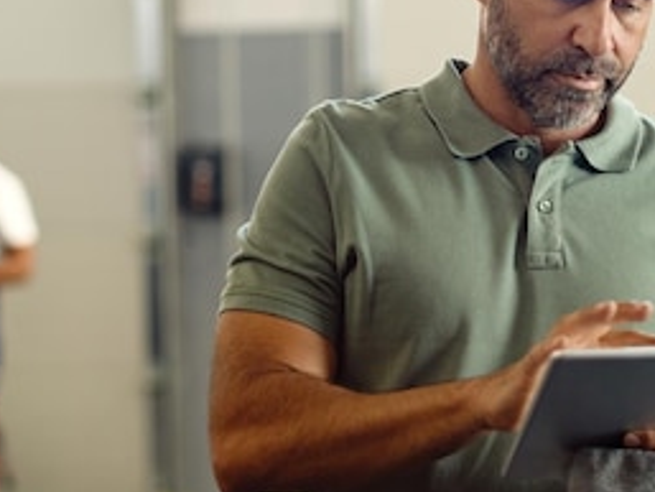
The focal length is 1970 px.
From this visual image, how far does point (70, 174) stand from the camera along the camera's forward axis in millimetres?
8622

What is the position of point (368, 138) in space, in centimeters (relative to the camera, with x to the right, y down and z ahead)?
(4, -10, 188)

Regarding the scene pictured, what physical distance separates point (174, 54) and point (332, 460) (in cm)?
693

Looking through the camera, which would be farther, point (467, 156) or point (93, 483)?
point (93, 483)

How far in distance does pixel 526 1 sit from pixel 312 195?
10.7 inches

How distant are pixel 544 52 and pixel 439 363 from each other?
12.3 inches

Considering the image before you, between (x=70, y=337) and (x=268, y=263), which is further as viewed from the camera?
(x=70, y=337)

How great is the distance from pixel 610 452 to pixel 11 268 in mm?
6004

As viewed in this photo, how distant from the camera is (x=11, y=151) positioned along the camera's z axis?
28.5 feet

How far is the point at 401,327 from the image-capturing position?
1801 millimetres

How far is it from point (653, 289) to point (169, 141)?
6775 mm

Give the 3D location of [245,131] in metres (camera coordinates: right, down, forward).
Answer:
(-0.34, -0.49, 8.41)

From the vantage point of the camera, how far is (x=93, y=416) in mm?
8563

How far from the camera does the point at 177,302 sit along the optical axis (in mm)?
8553

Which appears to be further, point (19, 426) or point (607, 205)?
point (19, 426)

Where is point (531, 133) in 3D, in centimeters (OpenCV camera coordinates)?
(20, -11, 190)

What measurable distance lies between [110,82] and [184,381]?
1.31 m

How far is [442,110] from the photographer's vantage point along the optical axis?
1.91 m

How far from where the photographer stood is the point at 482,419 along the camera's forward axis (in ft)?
5.13

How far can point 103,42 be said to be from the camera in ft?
28.0

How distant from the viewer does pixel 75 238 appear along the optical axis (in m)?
8.62
